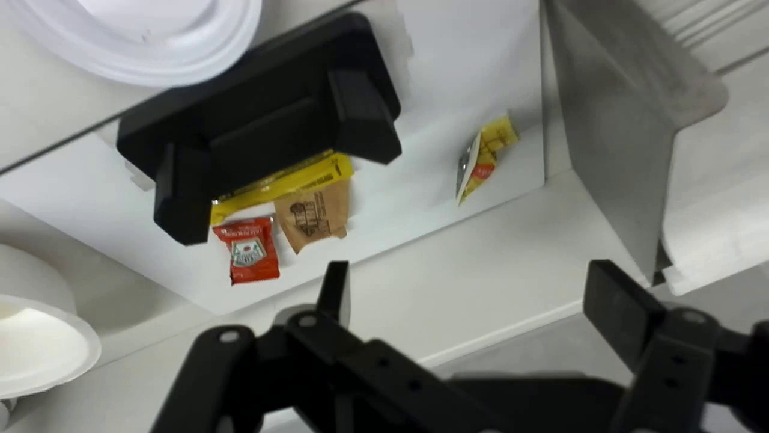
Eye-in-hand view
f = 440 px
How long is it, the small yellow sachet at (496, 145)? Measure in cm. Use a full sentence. The longest visible dimension of the small yellow sachet at (496, 145) is 5.7 cm.
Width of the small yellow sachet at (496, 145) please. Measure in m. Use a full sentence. Side to side, the width of the small yellow sachet at (496, 145) is about 0.022 m.
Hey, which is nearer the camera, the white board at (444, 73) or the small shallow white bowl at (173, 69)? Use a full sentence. Between the white board at (444, 73) and the small shallow white bowl at (173, 69), the lens is nearest to the small shallow white bowl.
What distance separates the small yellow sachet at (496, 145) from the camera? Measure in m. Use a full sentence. The depth of the small yellow sachet at (496, 145) is 0.279 m.
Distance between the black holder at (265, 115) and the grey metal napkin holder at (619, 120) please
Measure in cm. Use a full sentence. The direct distance between the black holder at (265, 115) and the grey metal napkin holder at (619, 120) works out to 17.0 cm.
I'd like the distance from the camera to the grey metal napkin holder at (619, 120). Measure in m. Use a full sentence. The camera is separated from the grey metal napkin holder at (619, 120) by 0.207 m.
